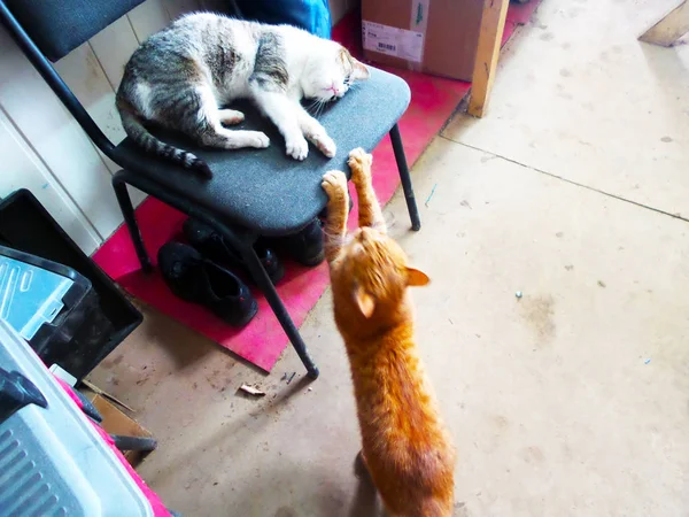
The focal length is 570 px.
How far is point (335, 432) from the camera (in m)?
1.178
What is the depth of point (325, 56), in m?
1.123
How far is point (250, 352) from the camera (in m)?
1.275
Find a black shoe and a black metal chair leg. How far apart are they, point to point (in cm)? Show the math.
Black shoe: pixel (206, 284), depth ≈ 127.0 cm
Black metal chair leg: pixel (279, 309), depth ≈ 108.8 cm
Difference in the image plane ≈ 19.0 cm
Depth difference = 127.0 - 108.8 = 18.2 cm
Distance = √(difference in the image plane² + depth difference²) = √(19.0² + 18.2²) = 26.3 cm
